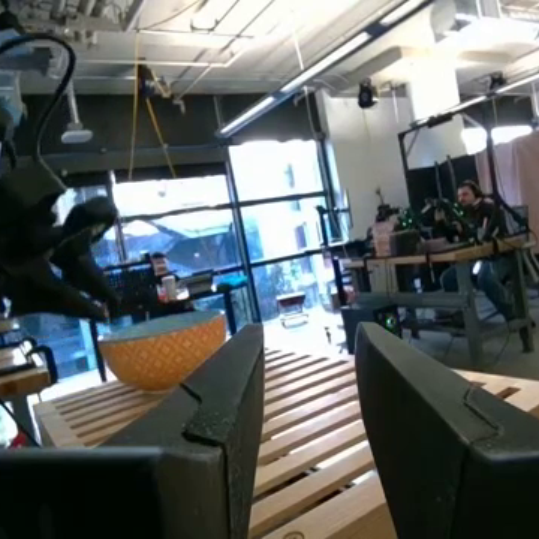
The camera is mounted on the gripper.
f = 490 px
Query: How far ahead, along the approach direction, is the yellow bowl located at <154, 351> from the gripper fingers? Use cm. Answer in JSON.
Result: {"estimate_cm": 28.4}
Query: The yellow bowl sideways from the fingers: how far? Use cm. Answer in JSON. Use signs: + is right.
Result: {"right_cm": -11.9}
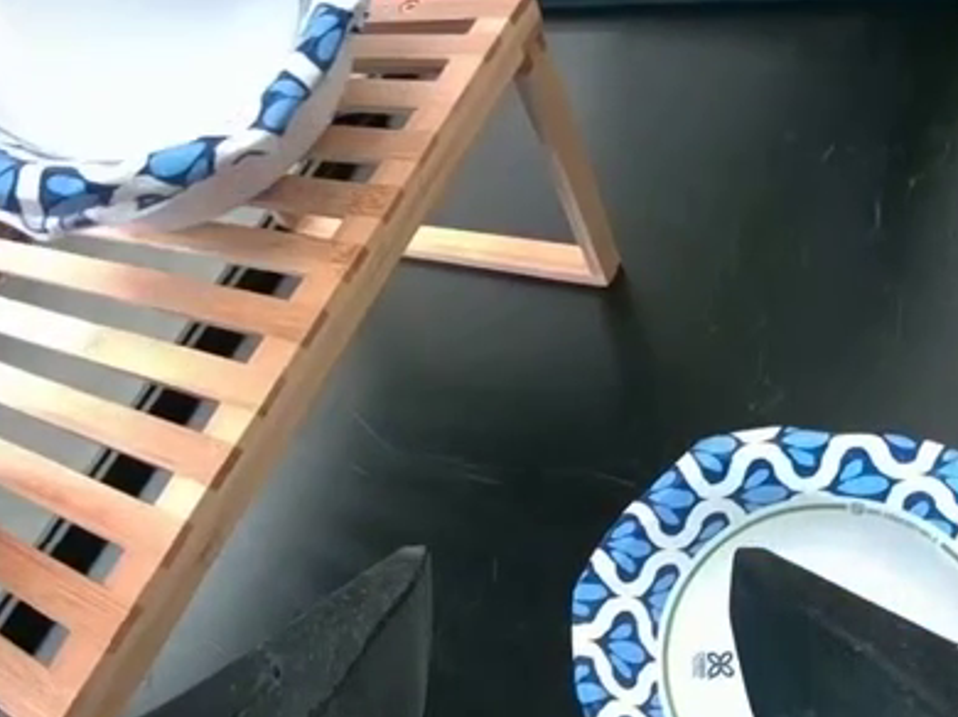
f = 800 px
Query: How far ahead, along the approach direction, is the bowl located at <79, 106> from the gripper fingers? Use cm. Answer in JSON.
Result: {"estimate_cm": 22.7}
Query: The bowl located at <79, 106> sideways from the fingers: how far? Use cm. Answer in JSON. Count right as positive.
Result: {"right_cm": -17.4}
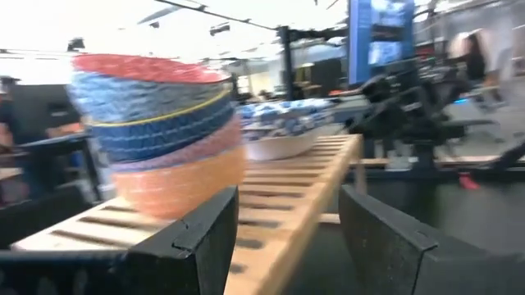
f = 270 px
Query: How far ahead, along the approach direction, is the blue bowl located at <137, 140> from the gripper fingers? Use cm. Answer in JSON.
Result: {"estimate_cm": 8.0}
Query: The blue bowl located at <137, 140> sideways from the fingers: how far? Use cm. Answer in JSON. Positive means right.
Result: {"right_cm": -10.0}
